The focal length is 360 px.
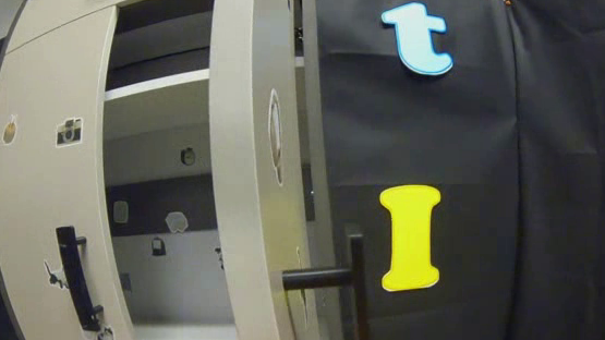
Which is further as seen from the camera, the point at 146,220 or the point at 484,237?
the point at 484,237

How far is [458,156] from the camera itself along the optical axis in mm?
423

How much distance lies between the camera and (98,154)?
18.7 cm

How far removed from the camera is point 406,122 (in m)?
0.427

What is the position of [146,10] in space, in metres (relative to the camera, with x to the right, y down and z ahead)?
(-0.123, -0.141, 0.222)

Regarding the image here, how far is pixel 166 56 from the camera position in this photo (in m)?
0.333

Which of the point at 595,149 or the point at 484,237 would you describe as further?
the point at 484,237

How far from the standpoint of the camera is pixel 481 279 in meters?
0.405

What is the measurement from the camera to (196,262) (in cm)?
31.8

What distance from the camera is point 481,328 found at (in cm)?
39.9

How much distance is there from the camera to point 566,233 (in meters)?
0.349

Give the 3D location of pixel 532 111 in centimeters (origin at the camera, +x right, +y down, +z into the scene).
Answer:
(32.3, -10.9, 42.0)

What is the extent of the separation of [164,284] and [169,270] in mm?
19

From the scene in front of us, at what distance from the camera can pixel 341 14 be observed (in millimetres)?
455

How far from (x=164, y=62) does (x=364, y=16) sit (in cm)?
28.8

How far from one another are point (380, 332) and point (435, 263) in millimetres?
125

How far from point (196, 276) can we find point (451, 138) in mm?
359

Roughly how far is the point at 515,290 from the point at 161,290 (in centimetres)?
46.3

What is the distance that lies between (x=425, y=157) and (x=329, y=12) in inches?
10.58

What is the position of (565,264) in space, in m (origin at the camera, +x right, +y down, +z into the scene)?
(0.338, 0.129, 0.343)

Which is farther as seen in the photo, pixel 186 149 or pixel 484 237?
pixel 484 237
